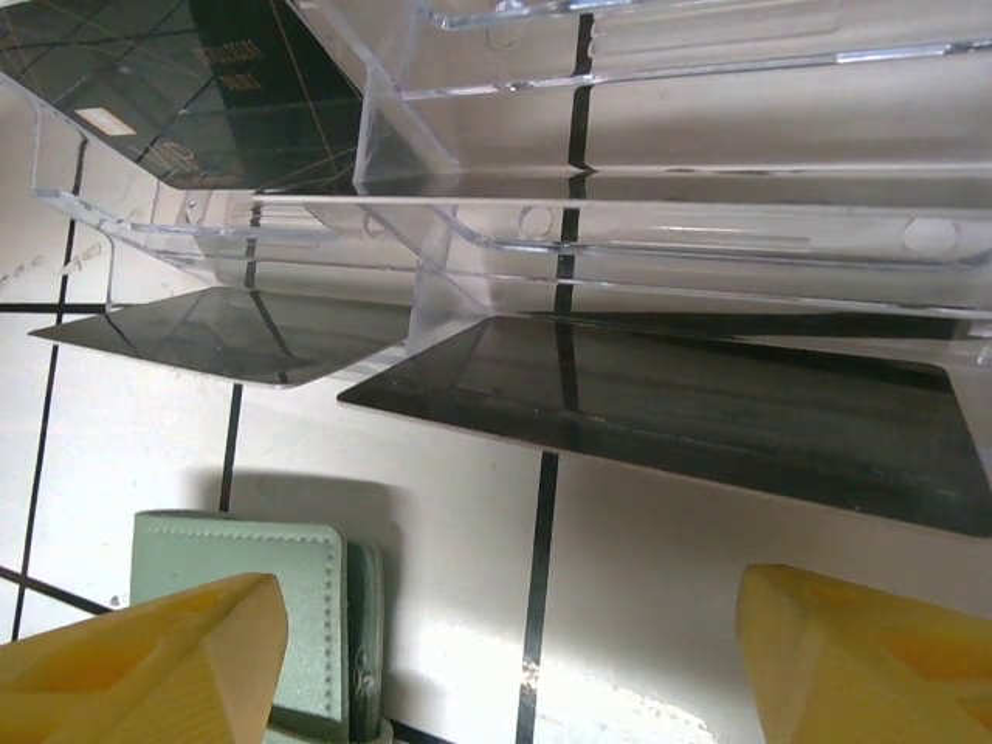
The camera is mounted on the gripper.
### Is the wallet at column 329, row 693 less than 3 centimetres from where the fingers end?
no

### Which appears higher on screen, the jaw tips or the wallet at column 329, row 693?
the jaw tips

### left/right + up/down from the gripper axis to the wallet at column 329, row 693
3.9 centimetres to the left / 5.1 centimetres down

